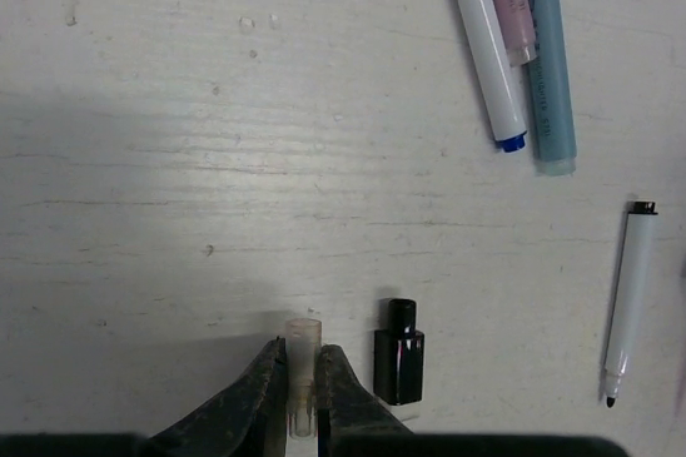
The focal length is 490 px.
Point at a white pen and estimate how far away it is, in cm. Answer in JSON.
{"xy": [640, 227], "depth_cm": 19.2}
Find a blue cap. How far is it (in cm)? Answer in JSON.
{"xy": [515, 144], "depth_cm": 16.0}
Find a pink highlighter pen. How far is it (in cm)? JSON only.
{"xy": [526, 33], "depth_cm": 15.0}
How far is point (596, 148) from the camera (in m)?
0.18
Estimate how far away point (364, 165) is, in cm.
15.0
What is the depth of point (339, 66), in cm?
14.0
